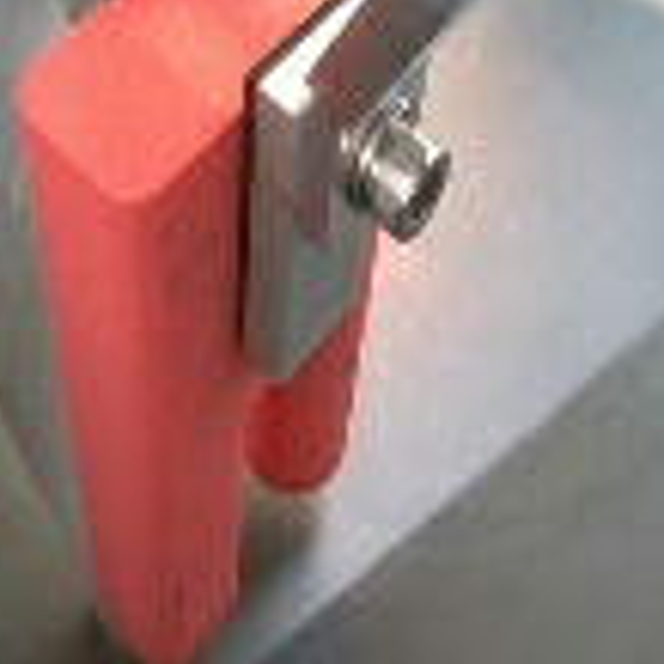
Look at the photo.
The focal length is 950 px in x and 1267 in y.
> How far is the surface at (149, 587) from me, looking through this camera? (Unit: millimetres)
160 mm
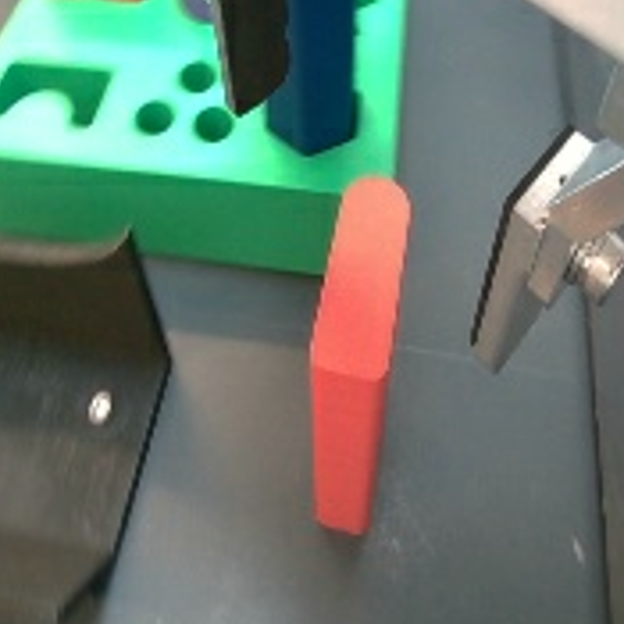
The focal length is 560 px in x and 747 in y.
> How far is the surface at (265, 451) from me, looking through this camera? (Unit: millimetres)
262 mm
